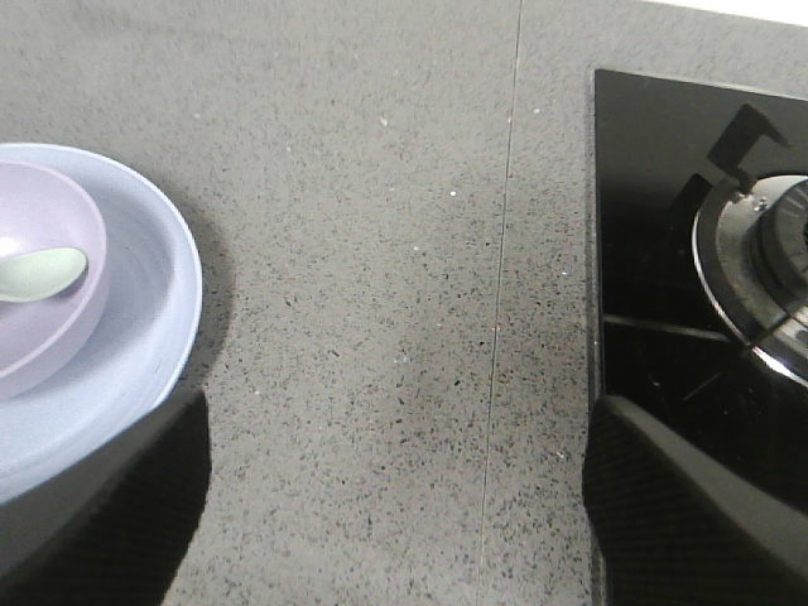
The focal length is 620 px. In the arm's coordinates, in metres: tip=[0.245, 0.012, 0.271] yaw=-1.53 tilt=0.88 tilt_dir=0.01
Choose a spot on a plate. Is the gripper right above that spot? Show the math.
Plate: pixel (124, 371)
Where the gripper would land: (374, 555)
Gap right in the image ~ -0.135 m
Gap up in the image ~ 0.087 m
Image right, in the arm's axes = (cos(yaw), sin(yaw)) = (cos(-1.53), sin(-1.53)) = (0.041, -0.999)
Image up, in the arm's axes = (-sin(yaw), cos(yaw)) = (0.999, 0.041)
Move = gap right * image right + gap up * image up = -0.135 * (0.041, -0.999) + 0.087 * (0.999, 0.041) = (0.081, 0.138) m
Target = tip + move = (0.245, 0.012) + (0.081, 0.138) = (0.326, 0.150) m
Length of the move = sqrt(0.081**2 + 0.138**2) = 0.160 m
Lined up (within 0.02 m)? 0.160 >= 0.02, so no
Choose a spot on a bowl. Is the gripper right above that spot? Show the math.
Bowl: pixel (46, 211)
Where the gripper would land: (374, 555)
Gap right in the image ~ -0.186 m
Gap up in the image ~ 0.169 m
Image right, in the arm's axes = (cos(yaw), sin(yaw)) = (cos(-1.53), sin(-1.53)) = (0.041, -0.999)
Image up, in the arm's axes = (-sin(yaw), cos(yaw)) = (0.999, 0.041)
Move = gap right * image right + gap up * image up = -0.186 * (0.041, -0.999) + 0.169 * (0.999, 0.041) = (0.161, 0.193) m
Target = tip + move = (0.245, 0.012) + (0.161, 0.193) = (0.406, 0.205) m
Length of the move = sqrt(0.161**2 + 0.193**2) = 0.251 m
Lined up (within 0.02 m)? 0.251 >= 0.02, so no
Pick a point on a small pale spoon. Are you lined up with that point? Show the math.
Small pale spoon: pixel (32, 277)
Where the gripper would land: (374, 555)
Gap right in the image ~ -0.188 m
Gap up in the image ~ 0.133 m
Image right, in the arm's axes = (cos(yaw), sin(yaw)) = (cos(-1.53), sin(-1.53)) = (0.041, -0.999)
Image up, in the arm's axes = (-sin(yaw), cos(yaw)) = (0.999, 0.041)
Move = gap right * image right + gap up * image up = -0.188 * (0.041, -0.999) + 0.133 * (0.999, 0.041) = (0.125, 0.193) m
Target = tip + move = (0.245, 0.012) + (0.125, 0.193) = (0.370, 0.205) m
Length of the move = sqrt(0.125**2 + 0.193**2) = 0.230 m
Lined up (within 0.02 m)? 0.230 >= 0.02, so no
